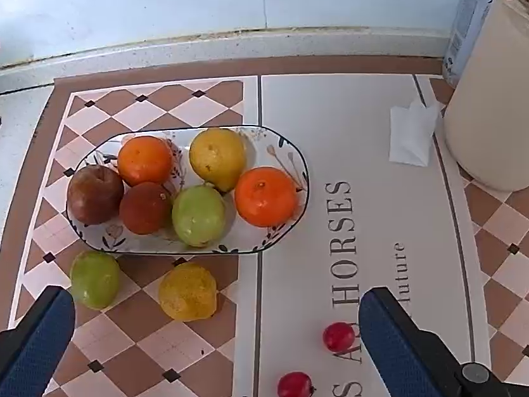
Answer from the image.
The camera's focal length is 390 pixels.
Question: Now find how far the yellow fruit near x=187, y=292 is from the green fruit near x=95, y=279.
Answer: approx. 9.8 centimeters

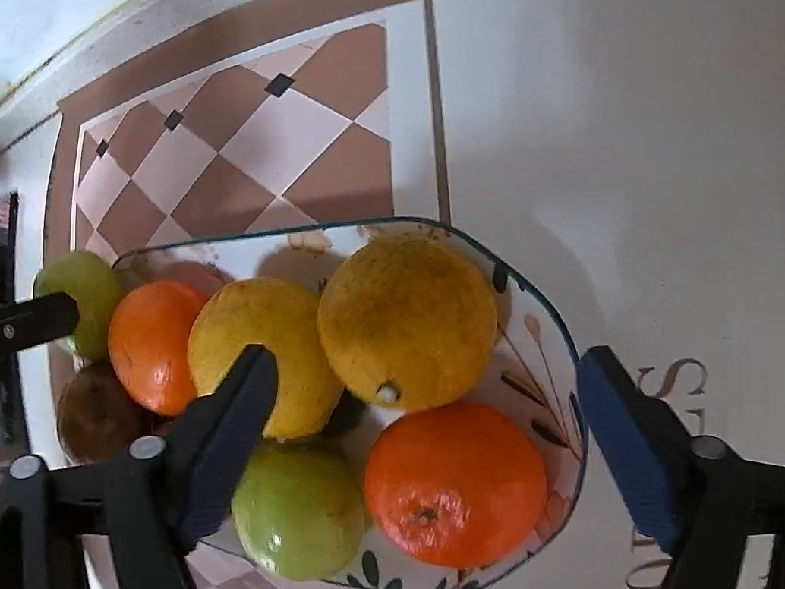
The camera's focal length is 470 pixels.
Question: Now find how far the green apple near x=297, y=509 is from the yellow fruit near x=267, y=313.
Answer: approx. 7.4 centimeters

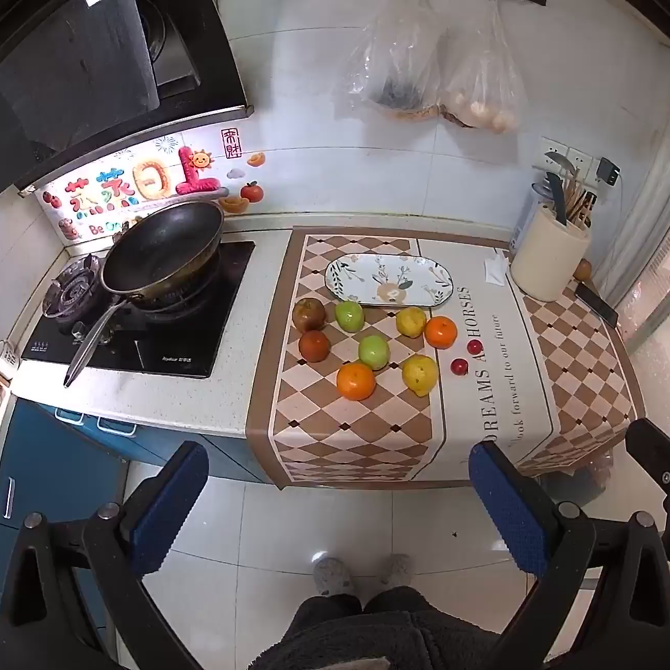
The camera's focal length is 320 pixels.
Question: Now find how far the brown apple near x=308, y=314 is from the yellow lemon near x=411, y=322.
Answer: approx. 18.8 centimeters

